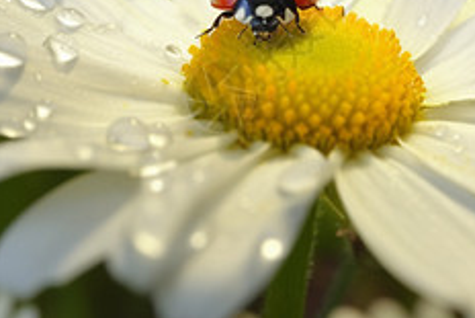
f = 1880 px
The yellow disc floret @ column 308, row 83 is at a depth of 4.2 inches.
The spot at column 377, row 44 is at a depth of 4.4 inches.
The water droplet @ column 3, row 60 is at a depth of 4.0 inches.
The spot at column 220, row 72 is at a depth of 4.3 inches.
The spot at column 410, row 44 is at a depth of 4.6 inches.
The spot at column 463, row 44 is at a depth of 4.5 inches.
